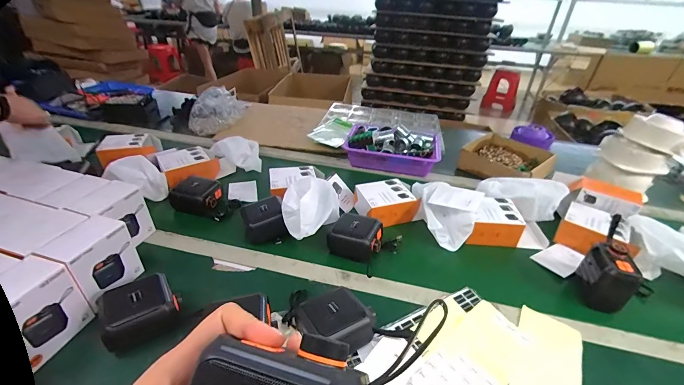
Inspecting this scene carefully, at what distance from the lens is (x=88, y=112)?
112.7 centimetres

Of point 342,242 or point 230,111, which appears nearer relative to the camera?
point 342,242

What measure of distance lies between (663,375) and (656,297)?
25.4 centimetres

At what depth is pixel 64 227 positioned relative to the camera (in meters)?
0.499

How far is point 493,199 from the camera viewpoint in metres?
0.715

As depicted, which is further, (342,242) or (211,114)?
(211,114)

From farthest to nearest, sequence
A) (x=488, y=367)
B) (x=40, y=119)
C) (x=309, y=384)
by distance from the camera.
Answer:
(x=40, y=119) > (x=488, y=367) > (x=309, y=384)

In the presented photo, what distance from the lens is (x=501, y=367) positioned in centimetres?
43.6

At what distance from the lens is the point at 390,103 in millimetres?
2596

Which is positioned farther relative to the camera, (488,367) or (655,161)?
(655,161)

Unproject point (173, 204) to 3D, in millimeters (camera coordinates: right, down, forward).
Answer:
(-391, 28, 731)

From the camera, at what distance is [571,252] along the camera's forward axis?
65.6cm

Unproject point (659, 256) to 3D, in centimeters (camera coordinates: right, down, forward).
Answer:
(59.4, 11.9, 59.0)

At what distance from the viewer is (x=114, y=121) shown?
1.147 m

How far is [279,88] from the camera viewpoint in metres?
1.944

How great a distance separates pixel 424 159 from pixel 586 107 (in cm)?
157.7

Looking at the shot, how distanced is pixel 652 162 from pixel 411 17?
193.4cm

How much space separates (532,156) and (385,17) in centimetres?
177.2

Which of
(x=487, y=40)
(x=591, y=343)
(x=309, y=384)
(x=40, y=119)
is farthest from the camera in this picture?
(x=487, y=40)

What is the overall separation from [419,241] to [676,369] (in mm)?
415

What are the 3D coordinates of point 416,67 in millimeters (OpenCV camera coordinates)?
(583, -980, 2474)

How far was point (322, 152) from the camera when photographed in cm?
102.0

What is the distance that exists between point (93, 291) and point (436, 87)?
2.502 metres
